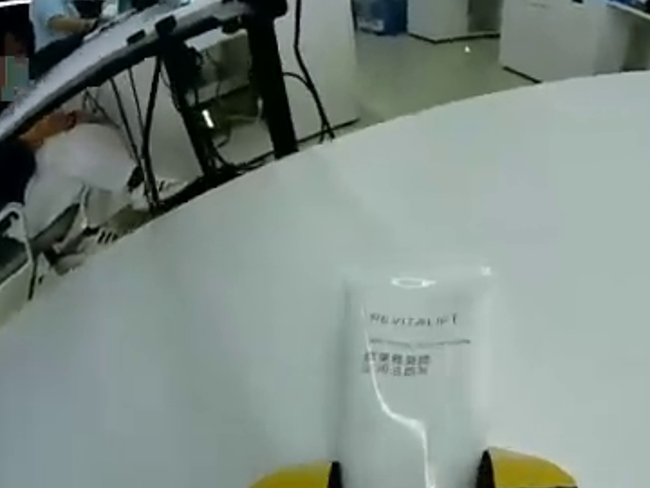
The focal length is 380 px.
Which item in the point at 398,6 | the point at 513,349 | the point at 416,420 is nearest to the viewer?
the point at 416,420

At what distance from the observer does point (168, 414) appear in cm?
16.3

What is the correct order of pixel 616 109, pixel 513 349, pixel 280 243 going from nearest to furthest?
pixel 513 349, pixel 280 243, pixel 616 109

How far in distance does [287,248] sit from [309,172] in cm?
7.9

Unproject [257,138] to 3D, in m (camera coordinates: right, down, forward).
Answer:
(-0.375, -0.559, 1.962)

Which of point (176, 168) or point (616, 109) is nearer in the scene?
point (616, 109)

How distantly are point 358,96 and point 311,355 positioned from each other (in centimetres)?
224.9

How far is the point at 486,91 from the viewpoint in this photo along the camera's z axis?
2.074 meters

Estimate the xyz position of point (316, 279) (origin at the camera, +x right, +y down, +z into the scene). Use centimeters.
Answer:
(-0.4, 1.9, 20.5)

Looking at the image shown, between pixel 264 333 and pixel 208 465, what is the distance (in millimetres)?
71

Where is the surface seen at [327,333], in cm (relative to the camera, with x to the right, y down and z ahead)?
(0.1, 4.2, 17.9)

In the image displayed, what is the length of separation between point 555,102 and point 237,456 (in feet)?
1.348

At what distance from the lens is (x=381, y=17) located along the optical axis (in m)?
3.226

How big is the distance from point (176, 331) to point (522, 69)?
2.728 meters

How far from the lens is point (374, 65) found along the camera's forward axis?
2.627 meters

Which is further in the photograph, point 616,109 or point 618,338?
point 616,109

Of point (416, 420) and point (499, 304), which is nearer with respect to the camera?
point (416, 420)

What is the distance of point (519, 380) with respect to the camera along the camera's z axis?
5.52 inches

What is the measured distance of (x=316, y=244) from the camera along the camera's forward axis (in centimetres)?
22.4

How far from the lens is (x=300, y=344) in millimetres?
177

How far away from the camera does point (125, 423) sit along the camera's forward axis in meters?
0.162

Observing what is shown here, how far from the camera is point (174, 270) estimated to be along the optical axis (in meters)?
0.235

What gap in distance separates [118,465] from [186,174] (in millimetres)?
1466
